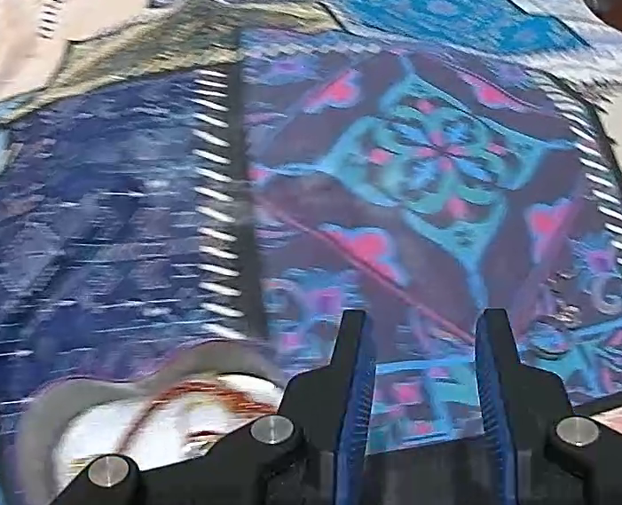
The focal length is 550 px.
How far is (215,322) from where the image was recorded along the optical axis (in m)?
0.216

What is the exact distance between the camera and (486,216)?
246mm

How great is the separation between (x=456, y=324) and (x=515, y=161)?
0.093 meters

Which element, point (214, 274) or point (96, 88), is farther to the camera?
point (96, 88)

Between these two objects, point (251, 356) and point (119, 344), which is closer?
point (251, 356)

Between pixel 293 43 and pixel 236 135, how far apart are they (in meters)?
0.087

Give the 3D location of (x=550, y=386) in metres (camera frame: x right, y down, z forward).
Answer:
(0.041, 0.025, 0.088)

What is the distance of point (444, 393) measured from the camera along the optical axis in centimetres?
20.6

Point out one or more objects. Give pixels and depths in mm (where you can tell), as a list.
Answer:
- patchwork bedspread (427, 152): 257 mm
- red cord bracelet (196, 396)

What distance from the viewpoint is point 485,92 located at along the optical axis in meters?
0.290

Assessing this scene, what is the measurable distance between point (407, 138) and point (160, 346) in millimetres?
152

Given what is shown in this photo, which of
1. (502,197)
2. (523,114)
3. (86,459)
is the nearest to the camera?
(86,459)

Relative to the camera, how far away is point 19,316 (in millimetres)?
215

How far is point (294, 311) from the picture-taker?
221mm

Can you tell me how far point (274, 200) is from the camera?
0.250m

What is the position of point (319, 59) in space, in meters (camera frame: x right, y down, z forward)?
(0.003, -0.108, 0.293)

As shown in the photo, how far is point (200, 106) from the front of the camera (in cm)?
26.7

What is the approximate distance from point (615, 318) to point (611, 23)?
157.4cm
